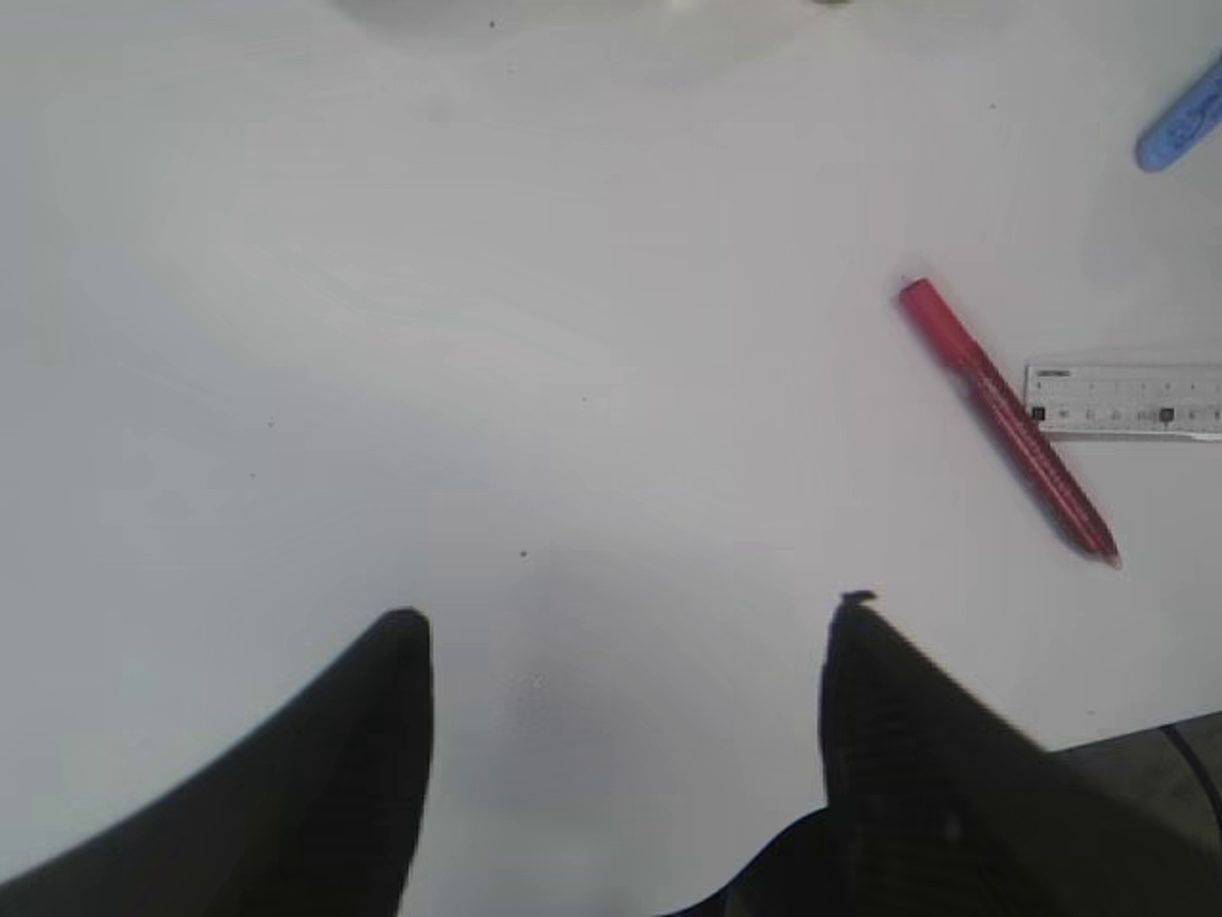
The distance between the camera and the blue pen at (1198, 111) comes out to 35.7 centimetres.
